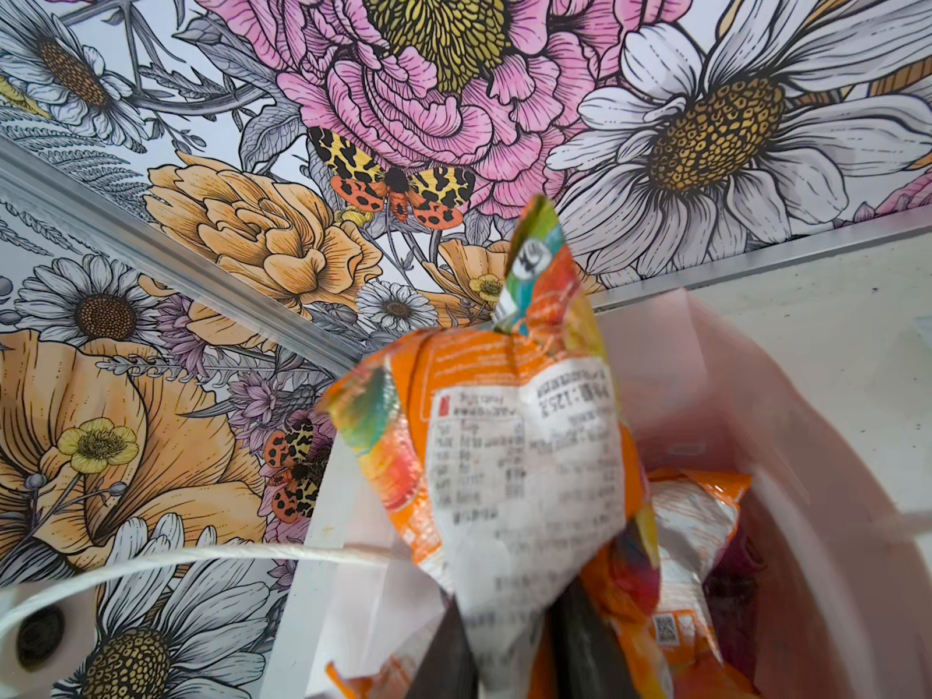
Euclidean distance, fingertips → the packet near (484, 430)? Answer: 0.041 meters
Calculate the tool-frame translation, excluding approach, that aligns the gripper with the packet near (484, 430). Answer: left 0.006 meters / up 0.040 meters
